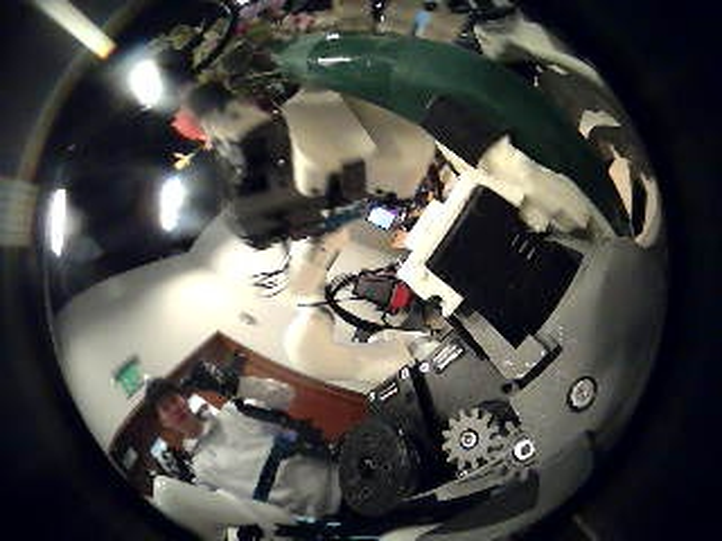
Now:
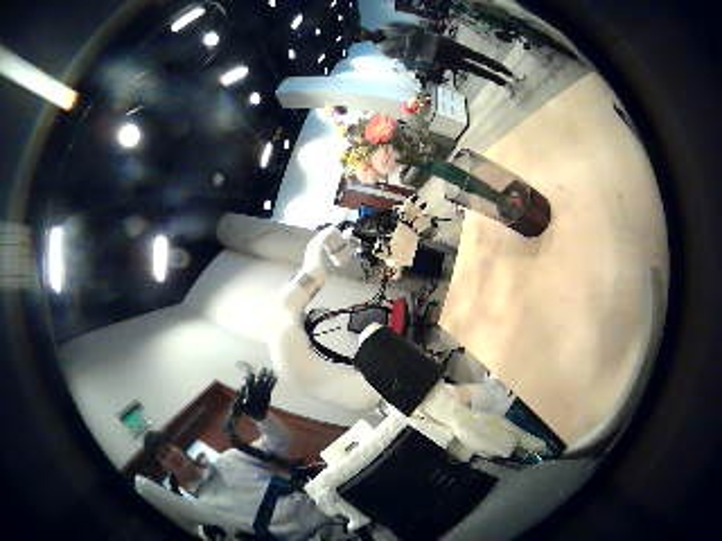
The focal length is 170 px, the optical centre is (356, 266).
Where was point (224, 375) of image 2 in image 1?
[227, 326]
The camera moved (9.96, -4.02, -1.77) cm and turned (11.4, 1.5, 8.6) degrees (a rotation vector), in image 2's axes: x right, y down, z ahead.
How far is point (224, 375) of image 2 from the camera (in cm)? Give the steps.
In image 1: (227, 326)
Lens distortion: too large to triangulate
Depth: about 116.4 cm
